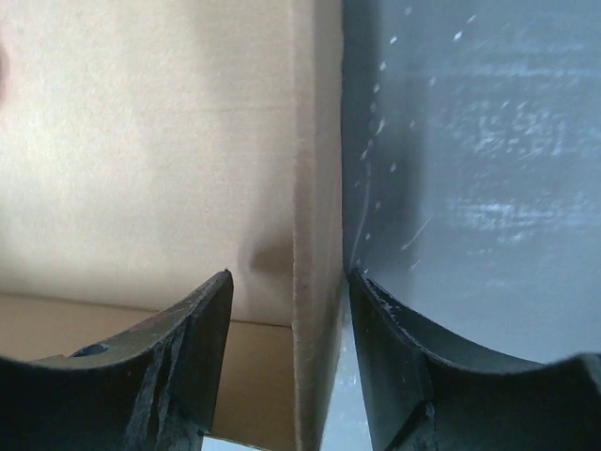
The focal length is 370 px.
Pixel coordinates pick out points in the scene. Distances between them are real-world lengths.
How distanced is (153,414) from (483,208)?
120 millimetres

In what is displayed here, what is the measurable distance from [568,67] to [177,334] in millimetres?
135

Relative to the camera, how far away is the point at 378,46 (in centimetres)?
12.2

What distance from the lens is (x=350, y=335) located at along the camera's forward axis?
0.535ft

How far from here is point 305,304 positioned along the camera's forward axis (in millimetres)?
111

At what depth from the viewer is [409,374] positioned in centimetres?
7.2

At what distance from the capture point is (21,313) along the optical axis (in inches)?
7.50

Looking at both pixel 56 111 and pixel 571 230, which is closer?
pixel 571 230

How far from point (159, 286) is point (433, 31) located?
0.156 metres

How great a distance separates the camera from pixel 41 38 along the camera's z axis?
150 millimetres

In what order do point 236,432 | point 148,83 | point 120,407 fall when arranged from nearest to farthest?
point 120,407
point 236,432
point 148,83

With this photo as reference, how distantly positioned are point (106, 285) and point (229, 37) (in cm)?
13.5

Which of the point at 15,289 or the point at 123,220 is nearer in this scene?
the point at 123,220

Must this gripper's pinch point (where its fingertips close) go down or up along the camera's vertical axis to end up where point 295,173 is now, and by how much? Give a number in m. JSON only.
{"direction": "up", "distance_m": 0.038}

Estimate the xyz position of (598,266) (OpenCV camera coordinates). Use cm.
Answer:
(10.5, 1.3, 12.8)

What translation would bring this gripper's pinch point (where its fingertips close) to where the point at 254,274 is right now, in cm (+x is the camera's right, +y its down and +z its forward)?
(-1.6, 0.0, 1.4)

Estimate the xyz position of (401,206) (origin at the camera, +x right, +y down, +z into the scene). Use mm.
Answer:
(38, -8, 138)

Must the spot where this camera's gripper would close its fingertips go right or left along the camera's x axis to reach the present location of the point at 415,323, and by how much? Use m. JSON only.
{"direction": "right", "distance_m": 0.033}

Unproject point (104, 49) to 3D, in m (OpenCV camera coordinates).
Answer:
(-0.078, -0.071, 0.145)

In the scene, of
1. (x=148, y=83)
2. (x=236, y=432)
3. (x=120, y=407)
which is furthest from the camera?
(x=148, y=83)

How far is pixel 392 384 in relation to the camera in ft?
0.276

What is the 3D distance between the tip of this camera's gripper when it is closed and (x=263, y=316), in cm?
3.2

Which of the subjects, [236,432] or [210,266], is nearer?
[236,432]

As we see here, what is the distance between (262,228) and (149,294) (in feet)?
0.239

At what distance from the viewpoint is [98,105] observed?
154 mm

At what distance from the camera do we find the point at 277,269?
15.9cm

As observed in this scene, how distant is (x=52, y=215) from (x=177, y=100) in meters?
0.094
